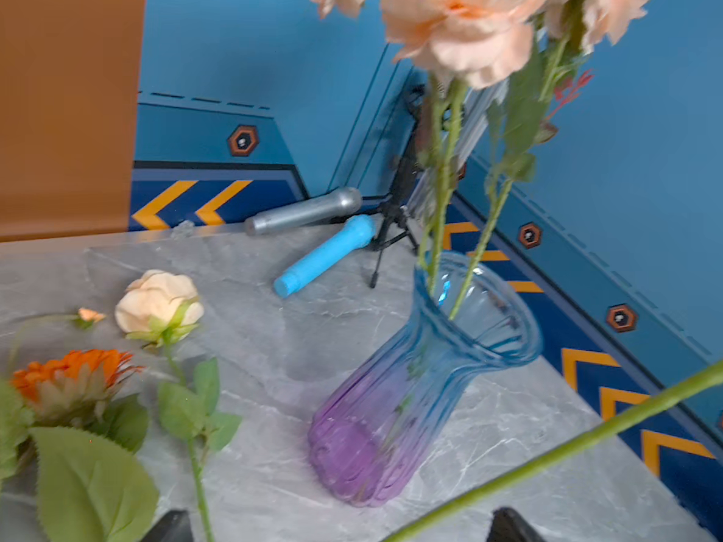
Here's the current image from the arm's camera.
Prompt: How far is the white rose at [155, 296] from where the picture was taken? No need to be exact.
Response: 0.39 meters, roughly.

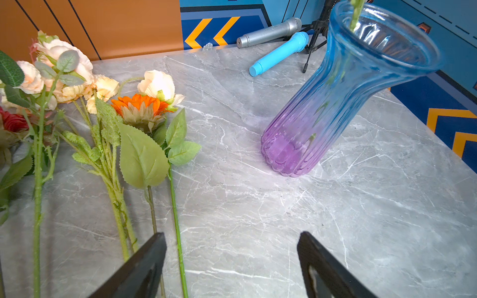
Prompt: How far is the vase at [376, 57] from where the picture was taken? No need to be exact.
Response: 0.13 meters, roughly.

